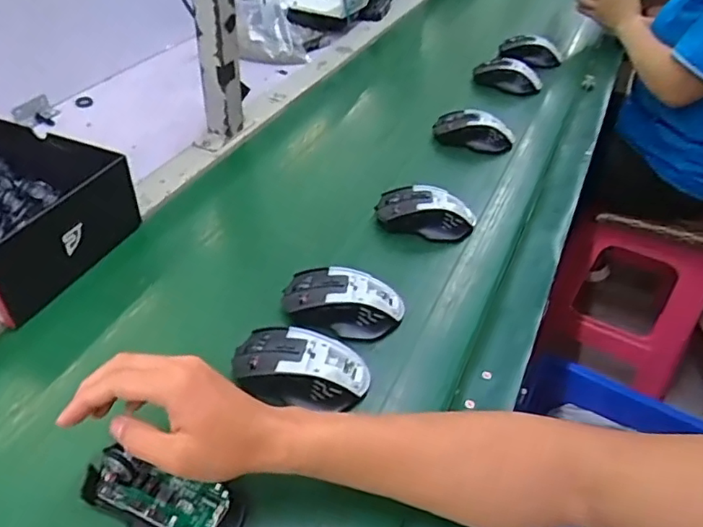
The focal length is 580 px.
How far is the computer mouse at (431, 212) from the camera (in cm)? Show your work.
Opposite edges: (377, 202), (476, 224)
Physical size ≈ 11.8 cm
Size in pixels = √((476 − 377)² + (224 − 202)²) = 101 px
Depth = focal length × physical size / size in pixels = 580 × 11.8 / 101 = 67.8 cm
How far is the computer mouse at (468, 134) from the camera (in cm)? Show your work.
Opposite edges: (435, 122), (514, 140)
Physical size ≈ 11.8 cm
Size in pixels = √((514 − 435)² + (140 − 122)²) = 81 px
Depth = focal length × physical size / size in pixels = 580 × 11.8 / 81 = 84.5 cm
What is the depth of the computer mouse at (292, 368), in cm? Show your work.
Opposite edges: (231, 360), (371, 377)
Physical size ≈ 12.1 cm
Size in pixels = √((371 − 231)² + (377 − 360)²) = 141 px
Depth = focal length × physical size / size in pixels = 580 × 12.1 / 141 = 49.8 cm
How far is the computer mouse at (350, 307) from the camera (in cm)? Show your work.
Opposite edges: (287, 285), (402, 320)
Physical size ≈ 11.7 cm
Size in pixels = √((402 − 287)² + (320 − 285)²) = 120 px
Depth = focal length × physical size / size in pixels = 580 × 11.7 / 120 = 56.5 cm
